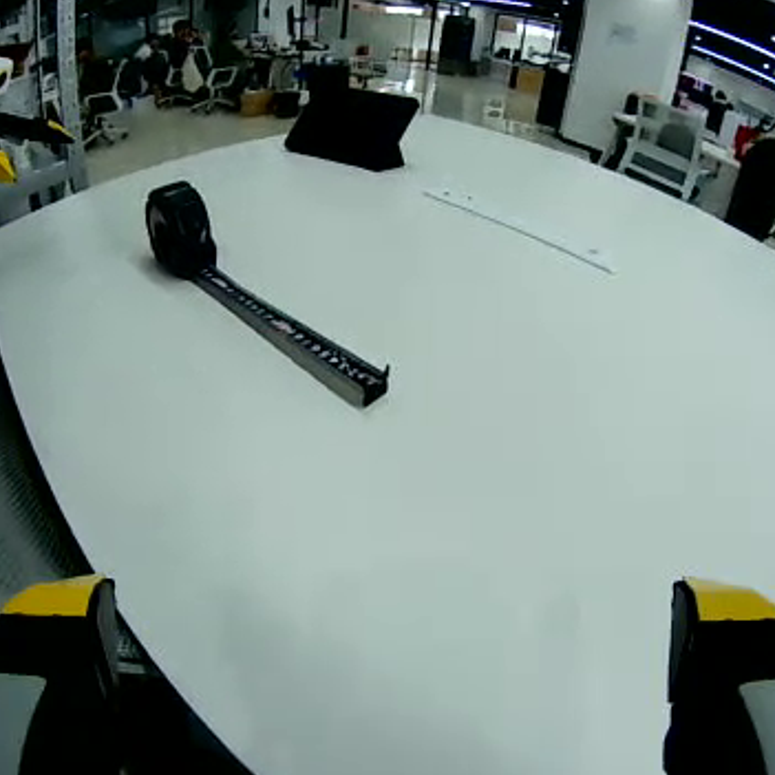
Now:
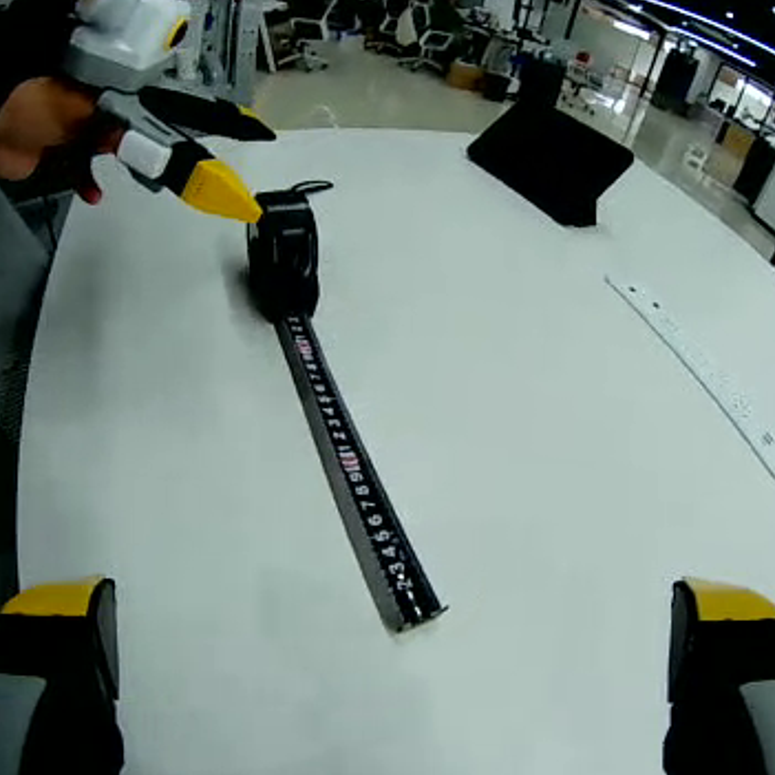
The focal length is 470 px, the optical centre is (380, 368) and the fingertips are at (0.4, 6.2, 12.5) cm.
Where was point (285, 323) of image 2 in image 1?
[199, 275]
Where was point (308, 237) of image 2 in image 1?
[200, 206]
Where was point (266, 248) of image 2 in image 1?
[171, 224]
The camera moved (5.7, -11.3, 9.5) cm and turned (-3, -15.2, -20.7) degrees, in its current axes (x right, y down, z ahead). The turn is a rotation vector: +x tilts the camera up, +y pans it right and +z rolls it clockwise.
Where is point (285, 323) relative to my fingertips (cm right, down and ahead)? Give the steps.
In image 1: (199, 275)
Lens distortion: too large to triangulate
Depth ≈ 33.9 cm
Right of the camera = (x − centre x) × depth / focal length = (285 − 380) × 33.9 / 470 = -6.9 cm
Down from the camera = (y − centre y) × depth / focal length = (323 − 368) × 33.9 / 470 = -3.2 cm
From the fingertips = (right, down, depth) − fingertips = (-6.9, -3.2, 33.9) − (0.4, 6.2, 12.5) = (-7.3, -9.4, 21.4) cm
Would the fingertips close on that exact spot? no
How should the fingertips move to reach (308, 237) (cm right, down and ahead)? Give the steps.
In image 1: (200, 206)
Lens distortion: too large to triangulate
Depth ≈ 32.4 cm
Right of the camera ≈ -5.1 cm
Down from the camera ≈ -9.4 cm
From the fingertips = (right, down, depth) − fingertips = (-5.1, -9.4, 32.4) − (0.4, 6.2, 12.5) = (-5.5, -15.6, 19.9) cm
Would the fingertips close on that exact spot? no
